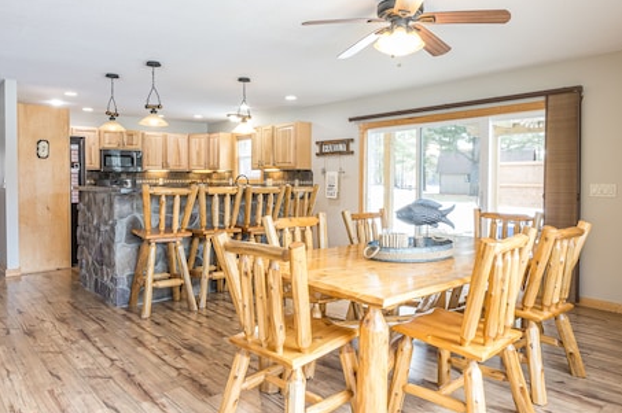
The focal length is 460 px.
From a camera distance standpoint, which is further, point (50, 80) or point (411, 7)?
point (50, 80)

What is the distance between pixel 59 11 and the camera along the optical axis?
3.01 m

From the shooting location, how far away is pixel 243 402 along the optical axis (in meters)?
2.44

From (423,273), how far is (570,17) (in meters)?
2.23

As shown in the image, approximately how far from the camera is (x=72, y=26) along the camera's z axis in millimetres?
3318

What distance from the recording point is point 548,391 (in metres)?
2.61

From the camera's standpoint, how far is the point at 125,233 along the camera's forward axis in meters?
4.31

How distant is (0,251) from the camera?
5.65m

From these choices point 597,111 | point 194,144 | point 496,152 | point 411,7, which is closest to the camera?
point 411,7

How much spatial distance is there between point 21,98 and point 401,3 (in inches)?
234

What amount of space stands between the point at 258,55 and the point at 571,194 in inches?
124

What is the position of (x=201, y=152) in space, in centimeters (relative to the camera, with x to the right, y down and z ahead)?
(-207, -101, 865)

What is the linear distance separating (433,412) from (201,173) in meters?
7.27

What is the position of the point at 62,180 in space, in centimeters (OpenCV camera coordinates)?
(-322, -34, 594)

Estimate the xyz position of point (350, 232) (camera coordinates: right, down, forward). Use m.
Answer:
(0.29, 0.19, 3.39)

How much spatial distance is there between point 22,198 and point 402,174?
4759 mm

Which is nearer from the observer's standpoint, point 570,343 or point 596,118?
point 570,343

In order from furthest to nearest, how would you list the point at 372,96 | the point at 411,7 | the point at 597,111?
the point at 372,96 > the point at 597,111 > the point at 411,7

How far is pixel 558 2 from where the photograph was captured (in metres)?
2.90

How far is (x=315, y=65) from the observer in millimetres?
4522

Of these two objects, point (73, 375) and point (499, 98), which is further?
point (499, 98)

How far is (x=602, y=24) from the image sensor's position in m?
3.32

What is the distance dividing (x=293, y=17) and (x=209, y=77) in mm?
2169
